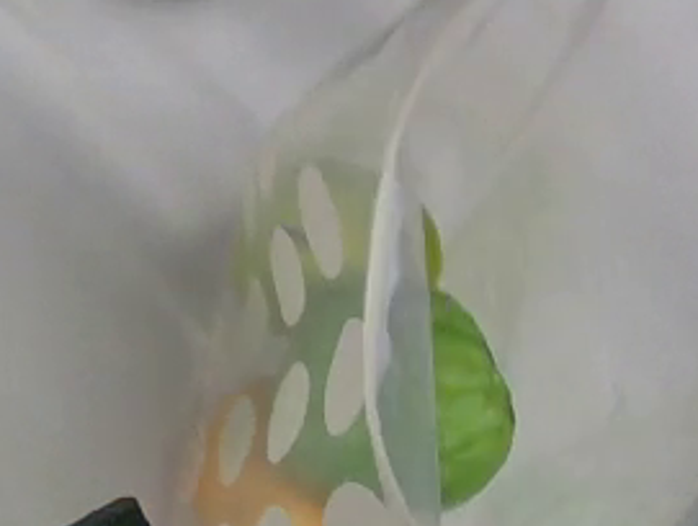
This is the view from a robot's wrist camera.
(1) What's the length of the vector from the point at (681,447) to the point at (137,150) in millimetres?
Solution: 286 millimeters
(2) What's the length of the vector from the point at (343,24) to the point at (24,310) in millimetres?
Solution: 211 millimeters
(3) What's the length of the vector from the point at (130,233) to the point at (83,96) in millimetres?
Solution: 62 millimeters
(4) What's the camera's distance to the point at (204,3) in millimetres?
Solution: 476 millimeters
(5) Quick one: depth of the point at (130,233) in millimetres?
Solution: 416 millimeters
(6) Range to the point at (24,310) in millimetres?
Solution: 388 millimeters
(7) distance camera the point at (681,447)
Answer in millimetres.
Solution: 476 millimeters
